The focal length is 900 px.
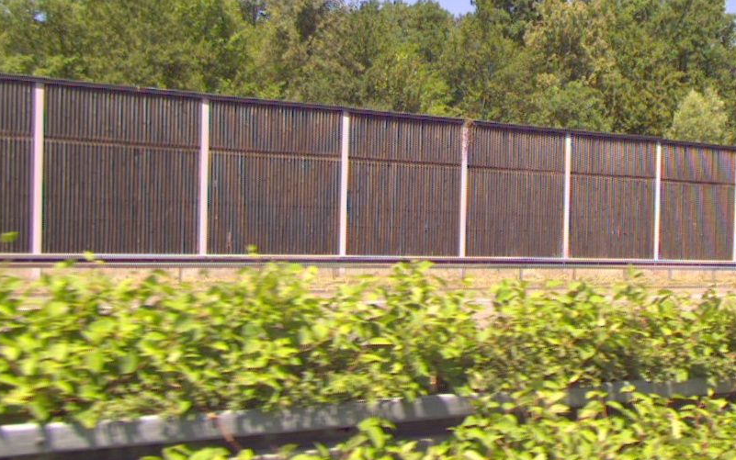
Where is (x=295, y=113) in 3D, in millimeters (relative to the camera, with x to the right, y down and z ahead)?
(-1955, -3108, 25453)

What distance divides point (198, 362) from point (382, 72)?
40.9 metres

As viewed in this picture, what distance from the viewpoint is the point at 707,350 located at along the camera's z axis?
4891 millimetres

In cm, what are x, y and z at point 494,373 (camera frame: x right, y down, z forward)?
(60, 65, 420)

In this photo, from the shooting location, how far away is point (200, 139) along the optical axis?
24.4m

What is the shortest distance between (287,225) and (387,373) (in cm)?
2174

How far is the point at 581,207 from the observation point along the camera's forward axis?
29.9m

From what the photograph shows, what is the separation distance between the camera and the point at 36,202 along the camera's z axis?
22708 mm

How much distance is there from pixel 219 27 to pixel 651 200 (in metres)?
23.5

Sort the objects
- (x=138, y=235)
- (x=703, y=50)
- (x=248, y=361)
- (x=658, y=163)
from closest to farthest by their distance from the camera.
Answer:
(x=248, y=361) < (x=138, y=235) < (x=658, y=163) < (x=703, y=50)

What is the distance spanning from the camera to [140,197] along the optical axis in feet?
77.9

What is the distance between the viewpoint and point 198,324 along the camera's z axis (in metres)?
3.80

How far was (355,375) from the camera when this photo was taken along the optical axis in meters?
3.89

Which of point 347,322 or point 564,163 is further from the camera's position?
point 564,163

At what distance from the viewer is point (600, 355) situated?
458 centimetres

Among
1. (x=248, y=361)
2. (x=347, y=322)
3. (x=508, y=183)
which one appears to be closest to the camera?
(x=248, y=361)

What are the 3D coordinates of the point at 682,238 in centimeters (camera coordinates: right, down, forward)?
(1139, 30, 3186)

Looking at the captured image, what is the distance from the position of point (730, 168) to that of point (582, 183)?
7.13 m

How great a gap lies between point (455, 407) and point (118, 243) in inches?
807

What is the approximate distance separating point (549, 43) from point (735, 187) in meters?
18.4

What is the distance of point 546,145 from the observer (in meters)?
29.2

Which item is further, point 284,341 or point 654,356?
point 654,356
